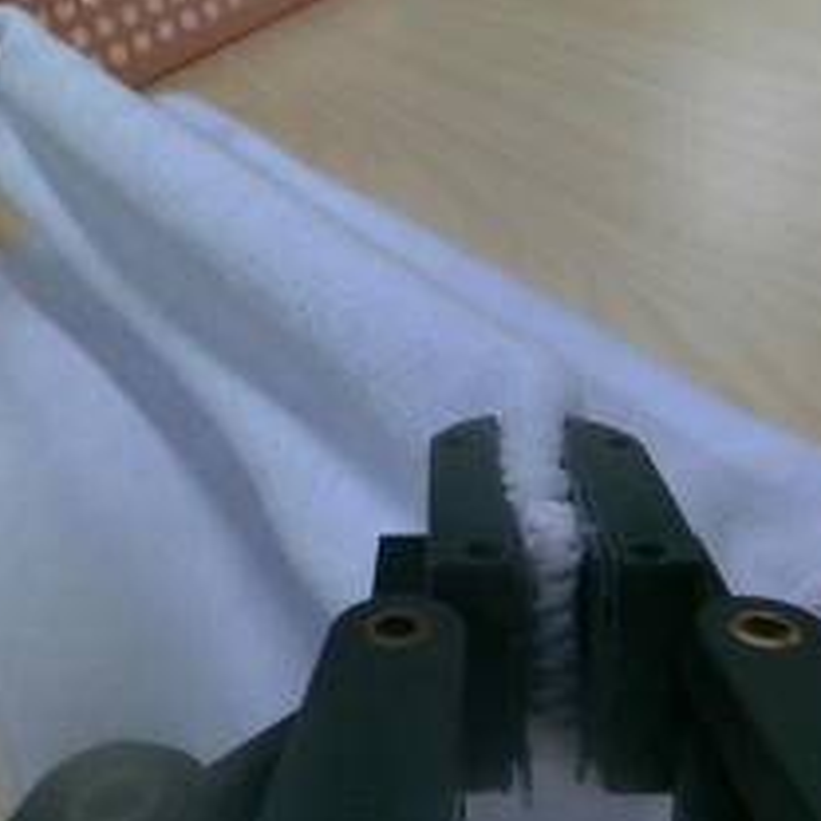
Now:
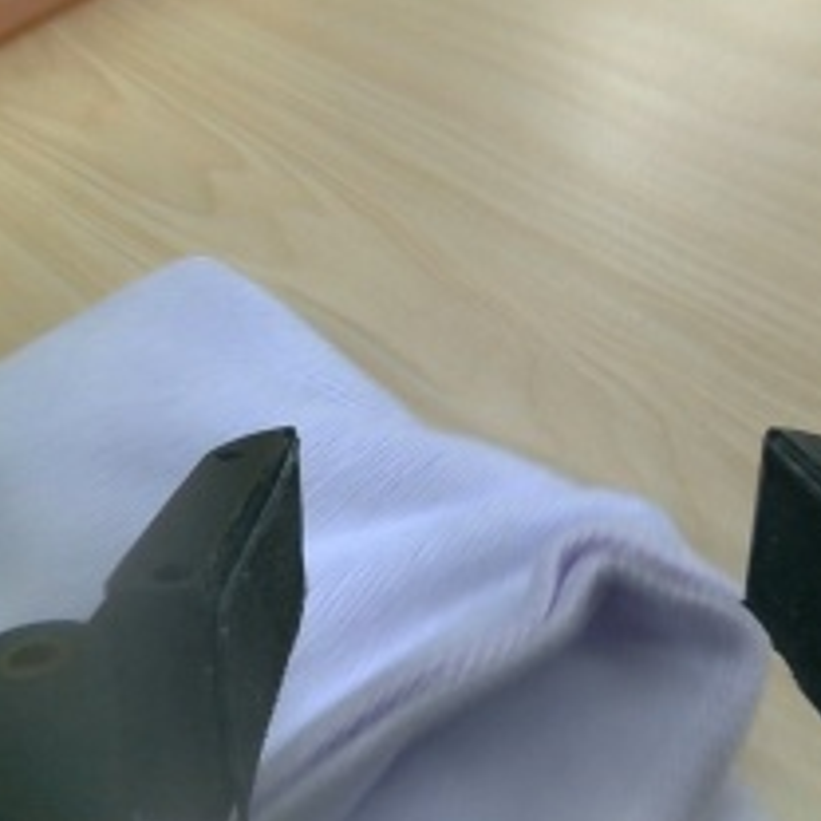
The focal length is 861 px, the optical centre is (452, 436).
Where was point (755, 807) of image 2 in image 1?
hidden
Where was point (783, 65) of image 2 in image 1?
[747, 62]
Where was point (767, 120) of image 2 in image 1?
[724, 98]
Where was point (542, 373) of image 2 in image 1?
[521, 254]
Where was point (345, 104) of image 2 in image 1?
[420, 95]
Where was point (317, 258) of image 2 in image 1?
[383, 189]
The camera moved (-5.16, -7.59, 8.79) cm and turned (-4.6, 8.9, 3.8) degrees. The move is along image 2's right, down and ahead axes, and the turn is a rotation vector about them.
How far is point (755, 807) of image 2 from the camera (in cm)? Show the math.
In image 1: hidden, so can't triangulate
Depth by eye: about 15.7 cm
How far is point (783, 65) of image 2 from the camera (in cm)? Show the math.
In image 1: (747, 62)
Lens distortion: small
Corrected for the turn = (747, 62) rotated by (4.6, -8.9, -3.8) degrees = (585, -22)
Shift in x = 585 - 783 = -198 px
Pixels from centre = 585 - 452 = 133 px
Depth = (focal length * move right - pixels from centre * move ahead) / shift = (861 * (-5.16) - 133 * 8.79) / (-198) = (-4442.76 - 1169.07) / (-198) = -5611.83 / (-198) = 28.3 cm
